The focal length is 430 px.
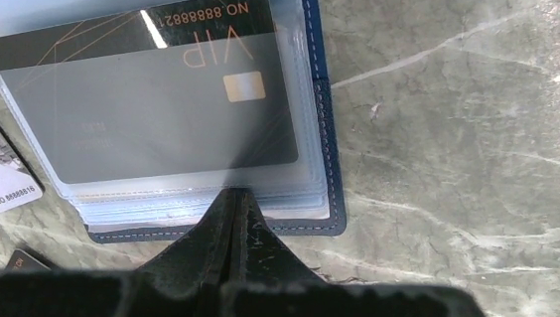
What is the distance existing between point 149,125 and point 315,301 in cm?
11.1

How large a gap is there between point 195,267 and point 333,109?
2.86 inches

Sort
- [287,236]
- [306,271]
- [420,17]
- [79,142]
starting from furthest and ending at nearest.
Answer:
[287,236] > [79,142] > [420,17] > [306,271]

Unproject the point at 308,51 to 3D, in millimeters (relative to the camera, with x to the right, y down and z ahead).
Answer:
(8, -31, 123)

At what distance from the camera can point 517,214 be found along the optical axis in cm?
14.2

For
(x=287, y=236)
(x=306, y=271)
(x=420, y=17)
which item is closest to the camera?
(x=306, y=271)

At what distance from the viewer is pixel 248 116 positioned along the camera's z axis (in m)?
0.128

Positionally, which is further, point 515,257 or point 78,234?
point 78,234

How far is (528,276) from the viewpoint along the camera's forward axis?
0.500ft

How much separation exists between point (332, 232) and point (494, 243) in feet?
0.179

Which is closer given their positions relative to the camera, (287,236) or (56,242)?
(287,236)

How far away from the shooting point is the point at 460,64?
122 mm

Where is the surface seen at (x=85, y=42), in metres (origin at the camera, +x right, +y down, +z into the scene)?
(-0.057, -0.034, 0.121)

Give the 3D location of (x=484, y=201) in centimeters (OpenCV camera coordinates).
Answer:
(6.6, 1.4, 14.2)

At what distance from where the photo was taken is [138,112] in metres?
0.131

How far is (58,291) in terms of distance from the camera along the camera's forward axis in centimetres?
3.2

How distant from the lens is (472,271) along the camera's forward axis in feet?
0.511

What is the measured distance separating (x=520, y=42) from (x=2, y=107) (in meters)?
0.178

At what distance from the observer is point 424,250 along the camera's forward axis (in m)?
0.155

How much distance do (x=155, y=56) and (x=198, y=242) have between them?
0.057 metres

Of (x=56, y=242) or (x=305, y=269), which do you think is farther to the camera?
(x=56, y=242)

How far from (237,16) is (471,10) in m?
0.062

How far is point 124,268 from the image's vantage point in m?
0.196
